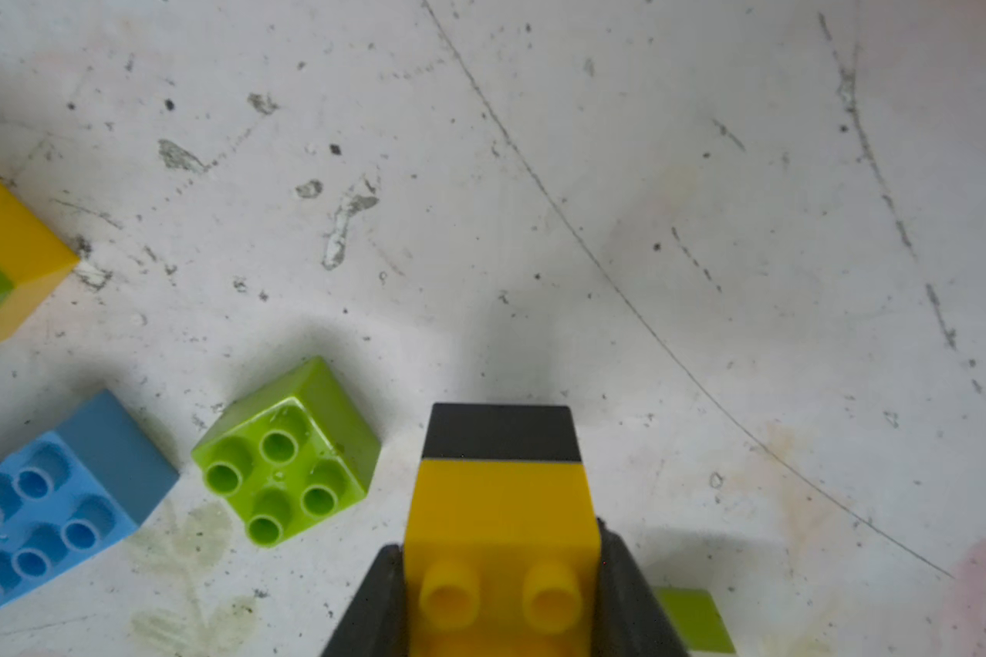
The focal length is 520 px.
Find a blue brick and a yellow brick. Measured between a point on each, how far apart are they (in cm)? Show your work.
Blue brick: at (69, 493), depth: about 12.8 cm
Yellow brick: at (501, 528), depth: about 8.5 cm
Offset in the image plane: about 10.6 cm
Depth offset = 12.8 - 8.5 = 4.3 cm
Total distance = sqrt(offset in the image plane^2 + depth offset^2) = sqrt(10.6^2 + 4.3^2) = 11.4 cm
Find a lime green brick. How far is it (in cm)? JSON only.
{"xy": [290, 451], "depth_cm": 12.4}
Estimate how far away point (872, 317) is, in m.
0.139
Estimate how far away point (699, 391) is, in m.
0.145
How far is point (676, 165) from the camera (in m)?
0.127
